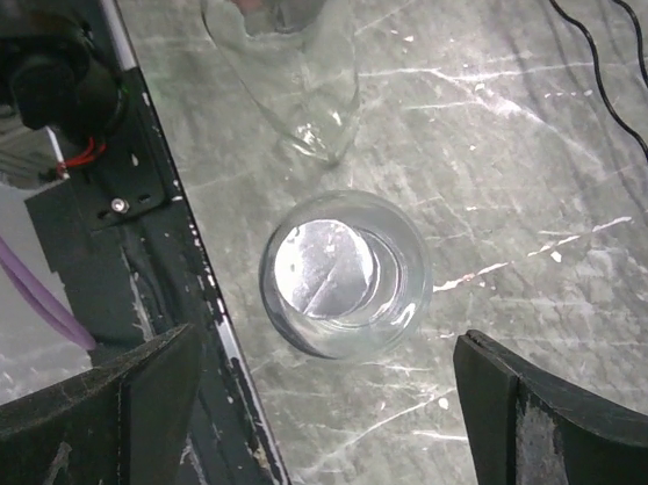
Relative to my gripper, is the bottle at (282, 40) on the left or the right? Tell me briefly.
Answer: Horizontally, the bottle at (282, 40) is offset from the gripper to the left.
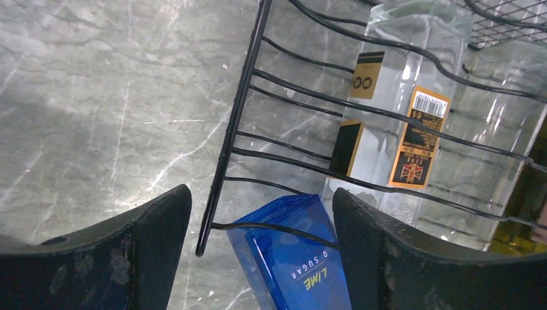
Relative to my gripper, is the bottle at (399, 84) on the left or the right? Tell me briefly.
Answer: Horizontally, the bottle at (399, 84) is offset from the gripper to the right.
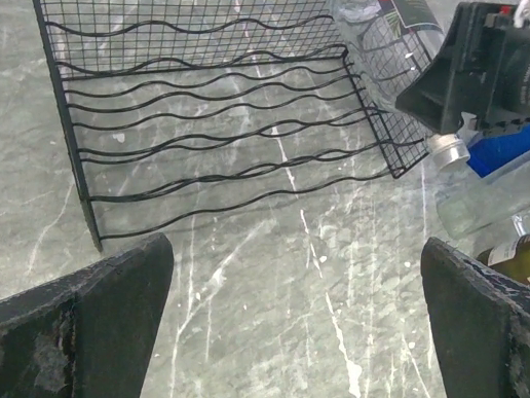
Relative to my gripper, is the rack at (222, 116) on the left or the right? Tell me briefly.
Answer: Horizontally, the rack at (222, 116) is offset from the gripper to the left.
